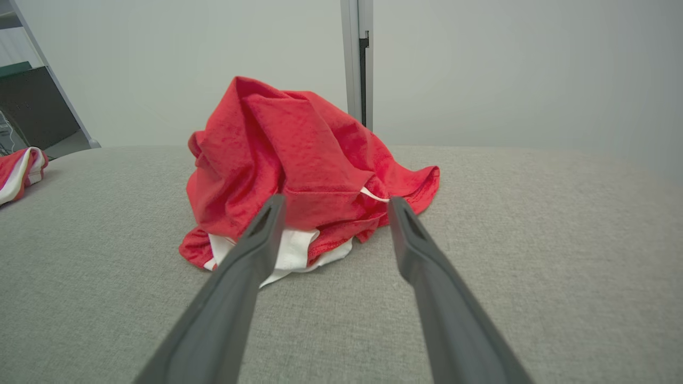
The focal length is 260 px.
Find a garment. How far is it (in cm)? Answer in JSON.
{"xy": [280, 144], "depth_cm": 16.5}
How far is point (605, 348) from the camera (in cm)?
14.5
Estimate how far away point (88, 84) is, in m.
0.78
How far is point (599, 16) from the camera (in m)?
0.46
